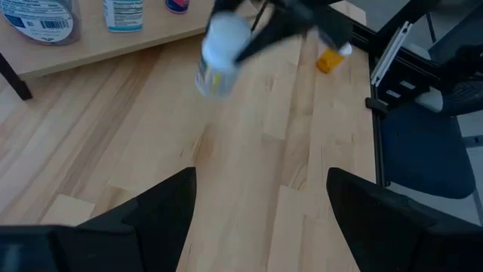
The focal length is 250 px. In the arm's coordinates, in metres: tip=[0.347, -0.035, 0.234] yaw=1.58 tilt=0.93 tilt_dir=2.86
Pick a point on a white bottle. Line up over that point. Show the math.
White bottle: pixel (227, 38)
Spot straight below the gripper: (184, 245)
Gap right in the image ≈ -0.004 m
Gap up in the image ≈ 0.171 m
Image right, in the arm's axes = (cos(yaw), sin(yaw)) = (cos(1.58), sin(1.58)) = (-0.009, 1.000)
Image up, in the arm's axes = (-sin(yaw), cos(yaw)) = (-1.000, -0.009)
Move = gap right × image right + gap up × image up = -0.004 × (-0.009, 1.000) + 0.171 × (-1.000, -0.009) = (-0.171, -0.006) m
New position = tip + move = (0.347, -0.035) + (-0.171, -0.006) = (0.176, -0.041) m
Length of the move = √((-0.171)² + (-0.006)²) = 0.171 m
Already lined up (within 0.02 m)? 0.171 ≥ 0.02, so no
